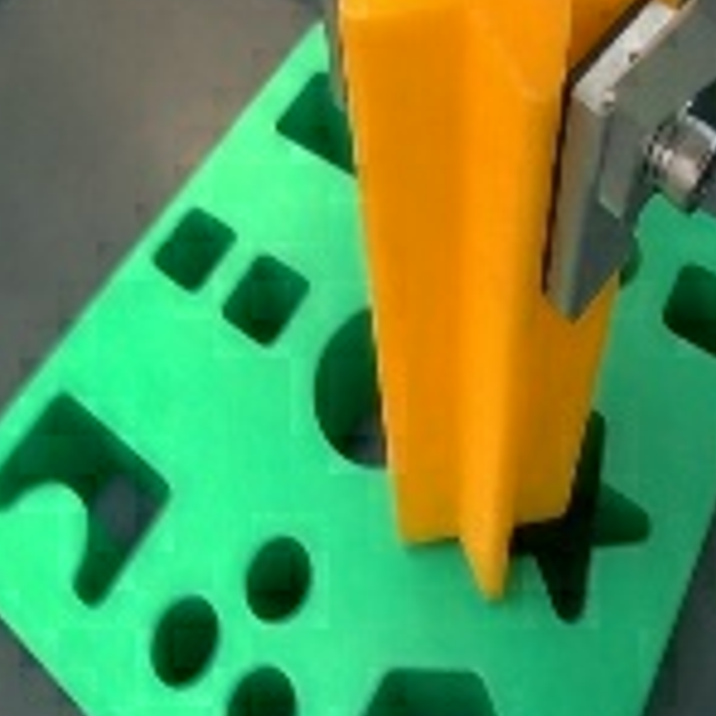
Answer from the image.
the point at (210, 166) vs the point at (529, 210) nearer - the point at (529, 210)
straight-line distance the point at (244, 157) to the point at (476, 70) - 232 millimeters
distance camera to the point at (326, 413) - 297 millimeters
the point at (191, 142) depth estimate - 418 millimeters
